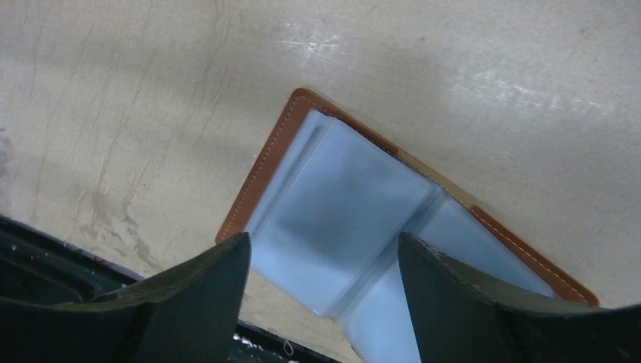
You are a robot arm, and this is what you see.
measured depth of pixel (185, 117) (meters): 0.18
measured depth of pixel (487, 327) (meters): 0.07
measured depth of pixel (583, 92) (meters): 0.13
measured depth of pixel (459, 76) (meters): 0.14
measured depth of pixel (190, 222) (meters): 0.20
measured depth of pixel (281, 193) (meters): 0.17
